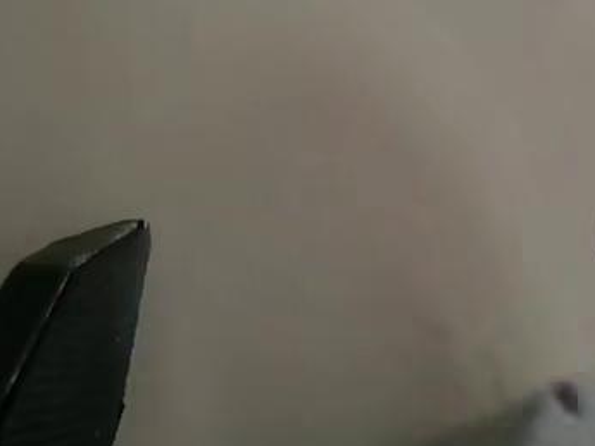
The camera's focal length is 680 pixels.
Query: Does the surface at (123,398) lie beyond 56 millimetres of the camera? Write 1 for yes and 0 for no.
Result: 1
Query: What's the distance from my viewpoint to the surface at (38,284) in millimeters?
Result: Approximately 72 millimetres
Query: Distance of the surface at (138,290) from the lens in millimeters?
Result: Approximately 92 millimetres
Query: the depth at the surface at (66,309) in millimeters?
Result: Approximately 72 millimetres
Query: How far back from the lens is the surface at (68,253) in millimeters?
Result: Approximately 80 millimetres
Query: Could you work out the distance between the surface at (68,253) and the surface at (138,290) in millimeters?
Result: Approximately 15 millimetres
